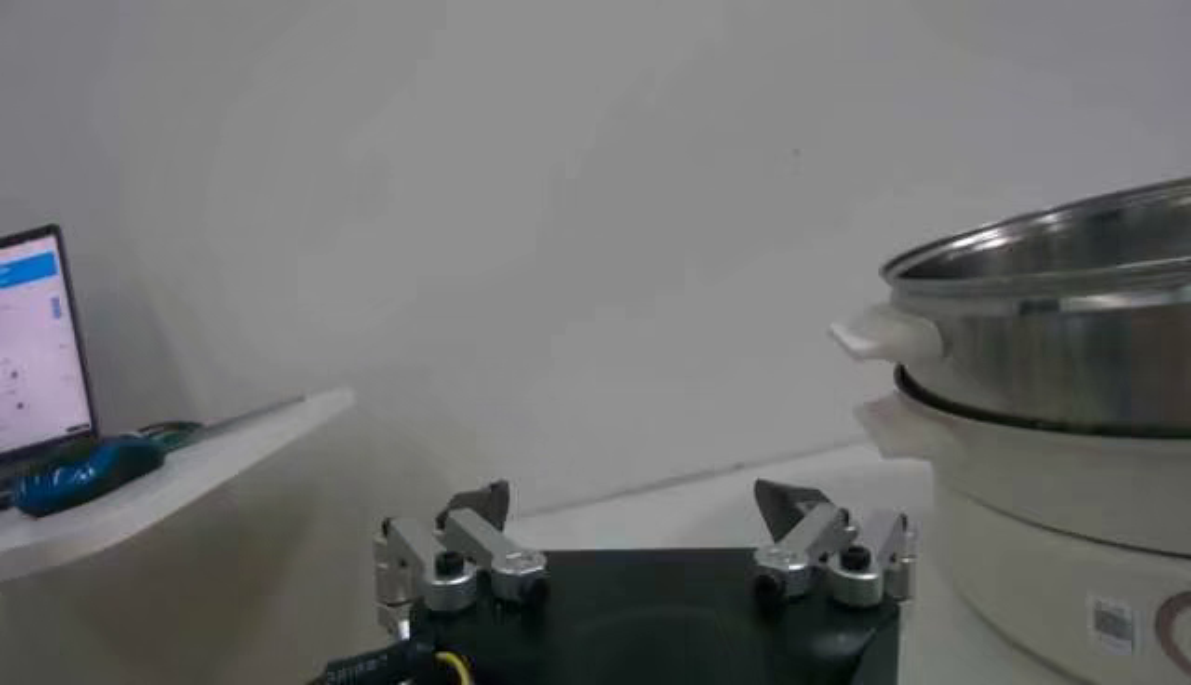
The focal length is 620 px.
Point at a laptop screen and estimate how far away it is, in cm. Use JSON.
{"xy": [38, 343], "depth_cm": 67.5}
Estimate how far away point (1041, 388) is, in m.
0.28
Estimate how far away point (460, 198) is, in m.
0.68
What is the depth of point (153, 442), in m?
0.46
